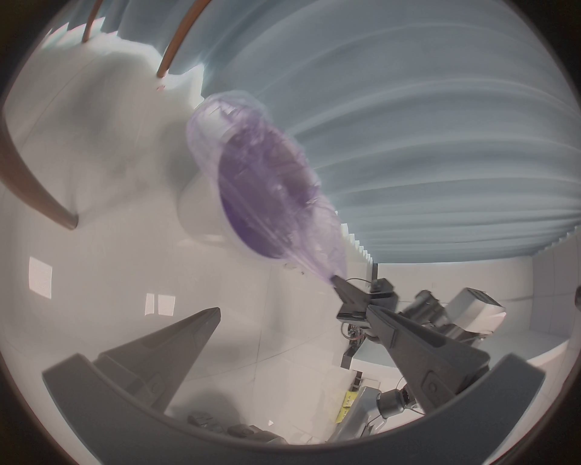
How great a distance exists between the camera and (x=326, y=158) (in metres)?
0.48

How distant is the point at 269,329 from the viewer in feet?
1.71

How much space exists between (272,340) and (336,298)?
0.67 metres

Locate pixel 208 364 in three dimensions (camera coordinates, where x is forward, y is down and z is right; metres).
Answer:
(0.324, 0.361, -0.229)

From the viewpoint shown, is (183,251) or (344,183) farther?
(344,183)

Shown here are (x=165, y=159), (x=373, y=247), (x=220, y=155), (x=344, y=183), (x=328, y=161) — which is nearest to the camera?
(x=220, y=155)

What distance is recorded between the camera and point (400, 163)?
47.5 cm

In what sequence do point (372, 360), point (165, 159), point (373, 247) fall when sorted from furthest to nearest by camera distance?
point (373, 247) → point (372, 360) → point (165, 159)

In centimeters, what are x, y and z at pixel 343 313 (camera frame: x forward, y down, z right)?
(23.4, 13.0, 8.6)

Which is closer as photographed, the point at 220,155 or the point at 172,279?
the point at 220,155

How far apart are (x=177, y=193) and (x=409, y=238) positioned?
1499mm

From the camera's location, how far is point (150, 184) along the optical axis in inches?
10.37

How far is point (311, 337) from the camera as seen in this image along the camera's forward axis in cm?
75.3

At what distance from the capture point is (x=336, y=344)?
3.500 feet

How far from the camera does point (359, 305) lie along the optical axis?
20.7 cm

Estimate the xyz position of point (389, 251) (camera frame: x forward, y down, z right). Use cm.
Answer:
(158.2, 19.3, 111.2)

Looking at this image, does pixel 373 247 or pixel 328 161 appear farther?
pixel 373 247

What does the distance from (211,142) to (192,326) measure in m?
0.18

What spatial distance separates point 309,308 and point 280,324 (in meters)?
0.23

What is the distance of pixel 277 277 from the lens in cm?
58.5

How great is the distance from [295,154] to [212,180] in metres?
0.19

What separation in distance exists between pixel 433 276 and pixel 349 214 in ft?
6.96

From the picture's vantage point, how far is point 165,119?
271mm
